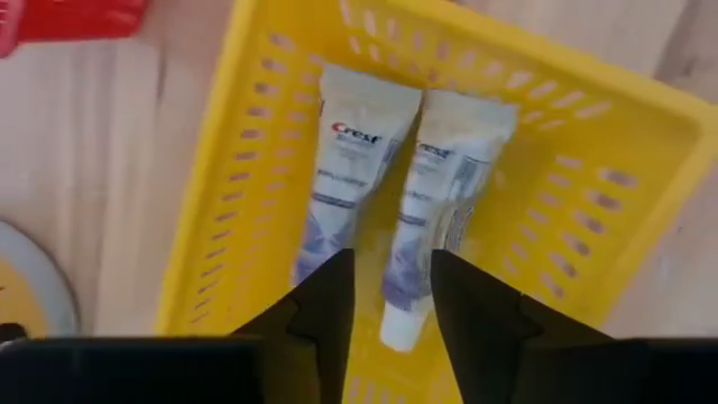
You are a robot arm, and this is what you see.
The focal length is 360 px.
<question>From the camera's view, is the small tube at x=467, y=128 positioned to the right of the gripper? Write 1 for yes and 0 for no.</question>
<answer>1</answer>
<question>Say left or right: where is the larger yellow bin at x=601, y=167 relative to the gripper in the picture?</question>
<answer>Right.</answer>
